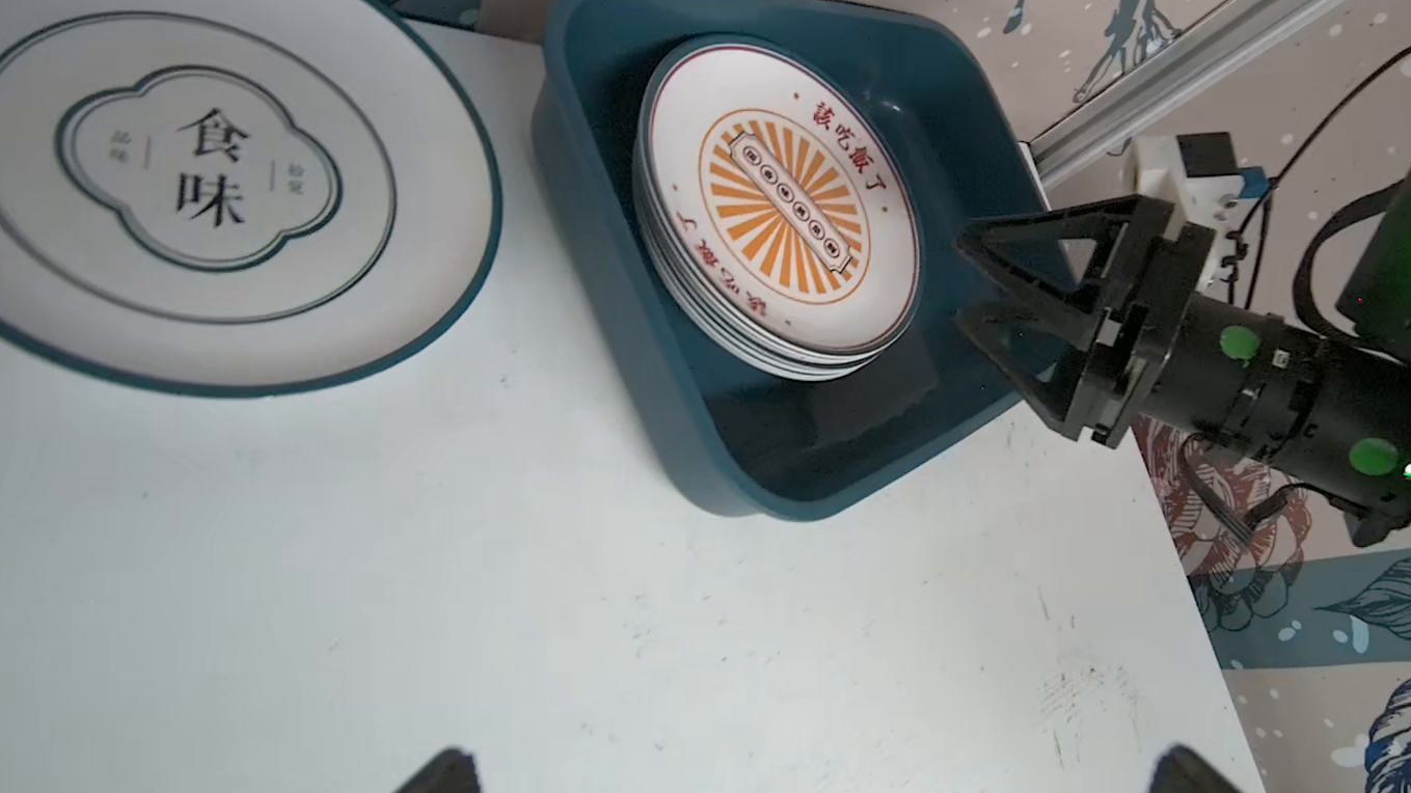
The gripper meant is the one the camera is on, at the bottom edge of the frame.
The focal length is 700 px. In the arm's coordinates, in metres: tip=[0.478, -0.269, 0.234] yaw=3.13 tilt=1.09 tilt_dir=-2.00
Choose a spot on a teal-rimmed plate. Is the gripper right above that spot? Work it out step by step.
Teal-rimmed plate: at (163, 152)
Spot straight below the gripper: (427, 781)
Error right in the image ≈ -0.131 m
Error up in the image ≈ 0.187 m
Image right, in the arm's axes = (cos(yaw), sin(yaw)) = (cos(3.13), sin(3.13)) = (-1.000, 0.012)
Image up, in the arm's axes = (-sin(yaw), cos(yaw)) = (-0.012, -1.000)
Move = error right × image right + error up × image up = -0.131 × (-1.000, 0.012) + 0.187 × (-0.012, -1.000) = (0.129, -0.189) m
Target = tip + move = (0.478, -0.269) + (0.129, -0.189) = (0.607, -0.458) m
Distance to move = √(0.129² + (-0.189)²) = 0.229 m
Lined up (within 0.02 m)? 0.229 ≥ 0.02, so no
